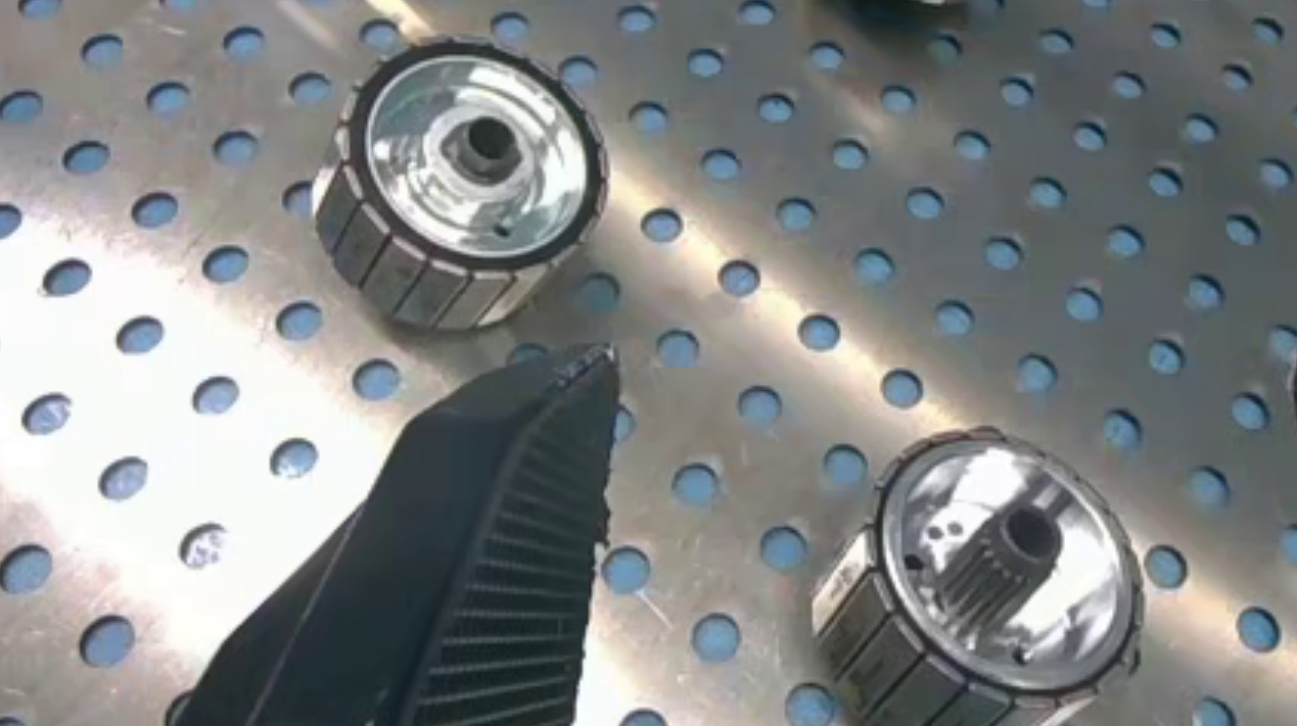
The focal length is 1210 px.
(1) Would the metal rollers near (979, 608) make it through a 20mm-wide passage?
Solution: no
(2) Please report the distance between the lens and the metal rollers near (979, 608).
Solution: 14.5cm
